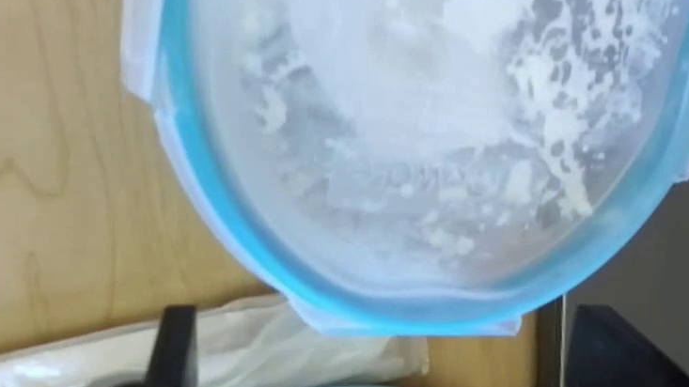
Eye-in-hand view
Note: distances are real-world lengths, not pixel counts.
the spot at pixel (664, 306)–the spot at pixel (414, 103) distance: 218 mm.
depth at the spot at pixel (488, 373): 314 mm.
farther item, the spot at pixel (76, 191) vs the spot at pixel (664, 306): The spot at pixel (664, 306).
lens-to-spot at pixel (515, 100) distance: 196 mm.
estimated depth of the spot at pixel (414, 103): 181 mm.
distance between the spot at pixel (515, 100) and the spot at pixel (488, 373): 159 mm.
